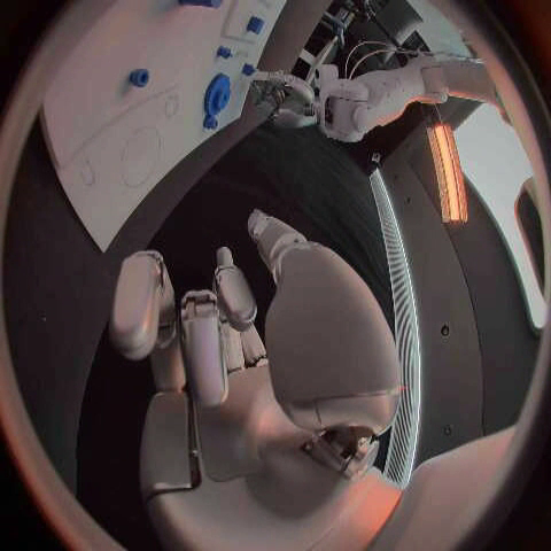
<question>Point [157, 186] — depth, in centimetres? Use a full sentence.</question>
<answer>The camera sees point [157, 186] at a depth of 19.3 cm.</answer>
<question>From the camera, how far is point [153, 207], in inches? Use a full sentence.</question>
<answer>The distance from the camera to point [153, 207] is 8.1 in.</answer>
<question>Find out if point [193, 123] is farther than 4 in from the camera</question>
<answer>yes</answer>
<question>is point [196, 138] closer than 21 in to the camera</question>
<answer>yes</answer>
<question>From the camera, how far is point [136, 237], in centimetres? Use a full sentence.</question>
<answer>Relative to the camera, point [136, 237] sits at a depth of 18.9 cm.</answer>
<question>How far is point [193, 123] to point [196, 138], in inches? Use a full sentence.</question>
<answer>The vector from point [193, 123] to point [196, 138] has a length of 1.3 in.</answer>
